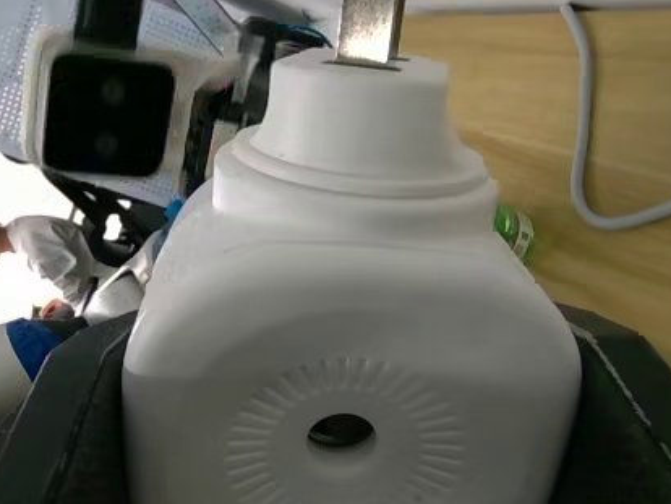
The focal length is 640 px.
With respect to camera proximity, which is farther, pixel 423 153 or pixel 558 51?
pixel 558 51

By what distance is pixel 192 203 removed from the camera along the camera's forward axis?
95 millimetres

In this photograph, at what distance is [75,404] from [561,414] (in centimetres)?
5.7

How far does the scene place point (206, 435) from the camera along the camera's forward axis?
0.075 metres

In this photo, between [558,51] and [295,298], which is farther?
[558,51]

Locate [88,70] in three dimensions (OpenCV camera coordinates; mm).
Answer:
(-79, -58, 196)

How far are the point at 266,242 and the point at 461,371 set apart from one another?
0.027m

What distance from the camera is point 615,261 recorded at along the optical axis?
384mm

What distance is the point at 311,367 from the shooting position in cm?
7.3

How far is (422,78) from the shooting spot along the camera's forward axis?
0.072 meters

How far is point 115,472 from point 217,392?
1.6cm

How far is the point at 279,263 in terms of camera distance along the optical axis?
69mm

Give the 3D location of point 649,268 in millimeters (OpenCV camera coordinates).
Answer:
(172, 9, 364)

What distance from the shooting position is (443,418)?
0.255 ft

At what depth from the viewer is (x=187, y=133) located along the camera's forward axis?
8.58 inches

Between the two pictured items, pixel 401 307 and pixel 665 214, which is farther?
pixel 665 214

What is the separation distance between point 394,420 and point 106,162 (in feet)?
0.535
